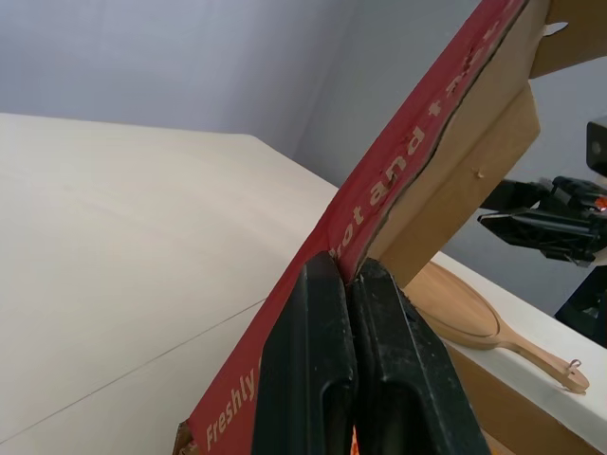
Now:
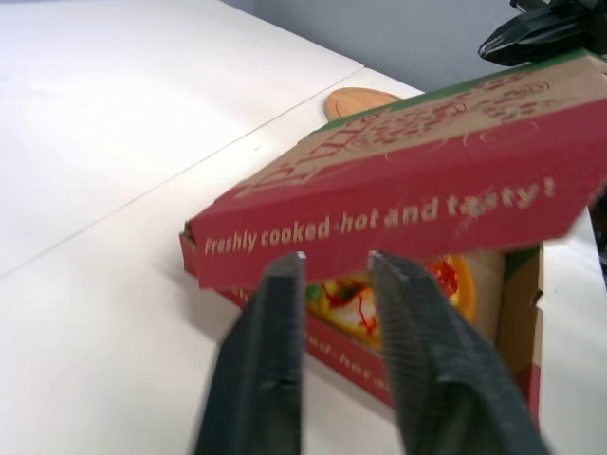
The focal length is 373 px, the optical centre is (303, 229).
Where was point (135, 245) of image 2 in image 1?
[105, 441]
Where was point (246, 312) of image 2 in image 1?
on the gripper
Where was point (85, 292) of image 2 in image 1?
out of view
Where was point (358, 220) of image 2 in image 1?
out of view
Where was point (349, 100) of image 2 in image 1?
hidden
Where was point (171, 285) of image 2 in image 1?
out of view
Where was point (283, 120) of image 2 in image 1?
hidden
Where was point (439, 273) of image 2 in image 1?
out of view
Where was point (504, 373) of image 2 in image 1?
on the gripper
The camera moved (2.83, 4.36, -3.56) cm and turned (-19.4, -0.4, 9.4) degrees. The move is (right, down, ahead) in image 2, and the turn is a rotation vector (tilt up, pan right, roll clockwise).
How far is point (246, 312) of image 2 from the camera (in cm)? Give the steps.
Match in image 1: it moves with the camera, so can't triangulate
Estimated depth ≈ 7.5 cm
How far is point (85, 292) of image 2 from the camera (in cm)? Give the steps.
Match in image 1: out of view, so can't triangulate
Estimated depth ≈ 21.4 cm
